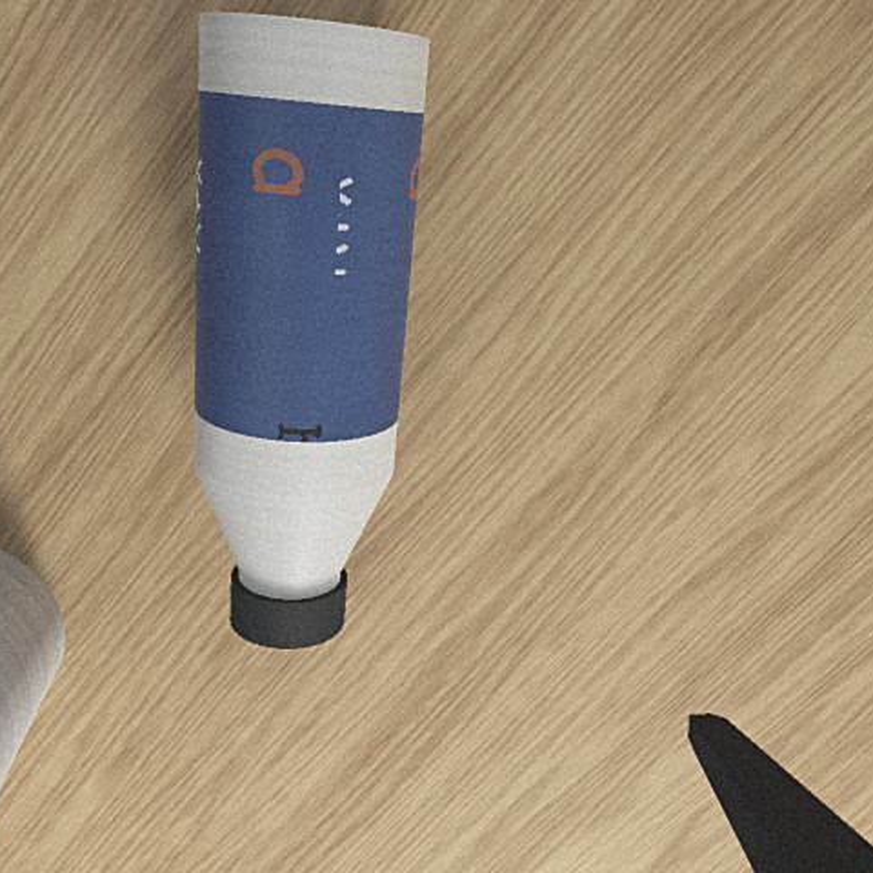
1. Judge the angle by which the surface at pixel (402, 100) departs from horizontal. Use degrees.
57
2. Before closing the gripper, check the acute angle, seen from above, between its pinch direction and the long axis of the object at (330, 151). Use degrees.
84
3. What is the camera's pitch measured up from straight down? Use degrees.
19
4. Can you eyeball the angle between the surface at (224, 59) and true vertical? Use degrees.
50
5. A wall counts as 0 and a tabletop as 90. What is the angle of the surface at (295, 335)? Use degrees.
85
